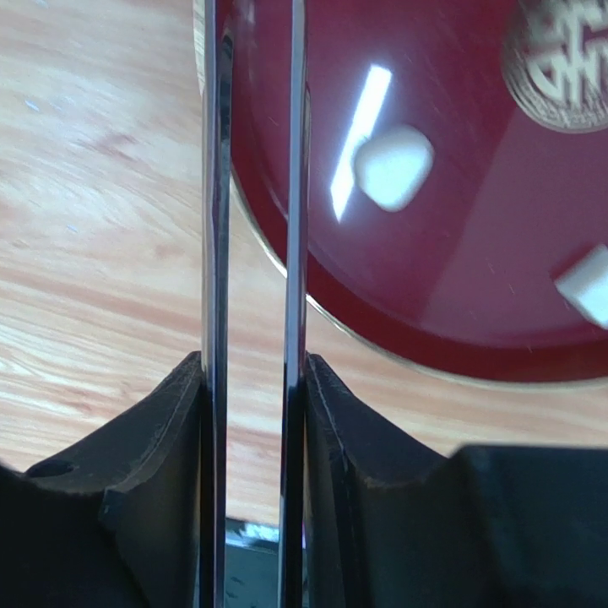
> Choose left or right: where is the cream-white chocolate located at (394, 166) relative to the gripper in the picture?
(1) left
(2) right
(2)
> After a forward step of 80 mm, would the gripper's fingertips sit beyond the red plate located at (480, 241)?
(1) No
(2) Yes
(1)
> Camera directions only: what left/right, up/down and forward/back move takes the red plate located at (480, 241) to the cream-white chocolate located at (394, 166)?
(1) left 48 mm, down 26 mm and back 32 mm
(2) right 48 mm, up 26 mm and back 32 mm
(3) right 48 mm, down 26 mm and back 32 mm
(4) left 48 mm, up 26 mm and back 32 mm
(4)
